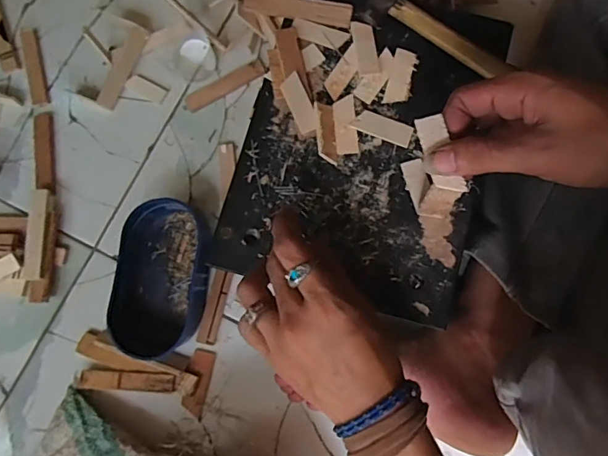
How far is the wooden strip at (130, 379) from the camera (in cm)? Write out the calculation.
Edges: (76, 378), (175, 386)
Physical size ≈ 10.3 cm
Apparent size = √((175 − 76)² + (386 − 378)²) = 99 px
Focal length ≈ 480 px
Distance from the camera = focal length × physical size / apparent size = 480 × 10.3 / 99 = 49.9 cm
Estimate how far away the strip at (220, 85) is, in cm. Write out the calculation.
Edges: (185, 106), (264, 65)
Physical size ≈ 10.3 cm
Apparent size = √((264 − 185)² + (106 − 65)²) = 89 px
Distance from the camera = focal length × physical size / apparent size = 480 × 10.3 / 89 = 55.6 cm
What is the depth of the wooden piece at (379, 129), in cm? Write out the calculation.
Edges: (354, 117), (411, 139)
Physical size ≈ 5.2 cm
Apparent size = √((411 − 354)² + (139 − 117)²) = 61 px
Distance from the camera = focal length × physical size / apparent size = 480 × 5.2 / 61 = 40.9 cm
